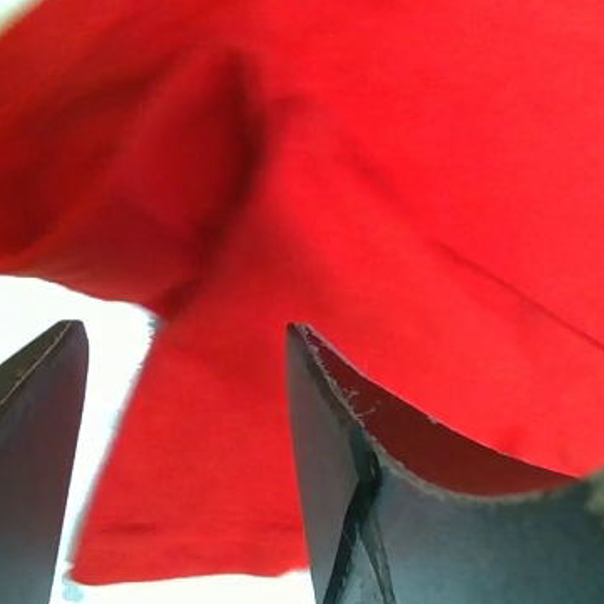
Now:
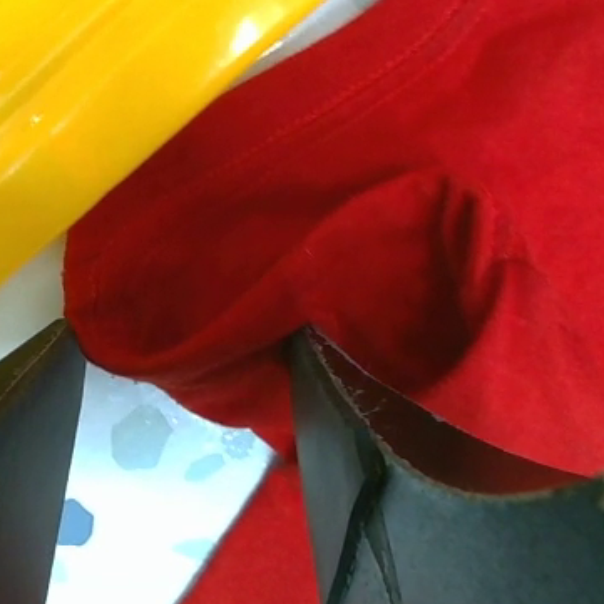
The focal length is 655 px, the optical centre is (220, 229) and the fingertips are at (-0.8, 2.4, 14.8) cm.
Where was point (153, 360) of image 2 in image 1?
[22, 255]
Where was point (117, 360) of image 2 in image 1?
out of view
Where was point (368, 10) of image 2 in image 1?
out of view
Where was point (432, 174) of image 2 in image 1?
[221, 51]
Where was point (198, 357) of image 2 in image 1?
[61, 246]
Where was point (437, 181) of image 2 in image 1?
[227, 58]
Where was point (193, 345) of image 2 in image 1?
[55, 236]
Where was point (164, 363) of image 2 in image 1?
[33, 257]
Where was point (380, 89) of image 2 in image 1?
out of view
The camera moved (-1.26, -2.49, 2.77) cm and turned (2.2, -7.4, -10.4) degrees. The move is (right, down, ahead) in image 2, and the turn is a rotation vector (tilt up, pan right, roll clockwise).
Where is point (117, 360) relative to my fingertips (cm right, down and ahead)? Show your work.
In image 1: out of view, so can't triangulate
Estimated depth ~ 14.3 cm
Right of the camera = (x - centre x) * depth / focal length = (117 - 220) * 14.3 / 655 = -2.2 cm
Down from the camera = (y - centre y) * depth / focal length = (360 - 229) * 14.3 / 655 = 2.9 cm
Offset = (right, down, depth) - fingertips = (-2.2, 2.9, 14.3) - (-0.8, 2.4, 14.8) = (-1.4, 0.5, -0.5) cm
Between the fingers? yes
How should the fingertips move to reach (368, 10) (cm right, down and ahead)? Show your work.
In image 1: out of view, so can't triangulate
Estimated depth ~ 13.3 cm
Right of the camera = (x - centre x) * depth / focal length = (368 - 220) * 13.3 / 655 = 3.0 cm
Down from the camera = (y - centre y) * depth / focal length = (10 - 229) * 13.3 / 655 = -4.4 cm
Offset = (right, down, depth) - fingertips = (3.0, -4.4, 13.3) - (-0.8, 2.4, 14.8) = (3.8, -6.8, -1.5) cm
Between the fingers? no
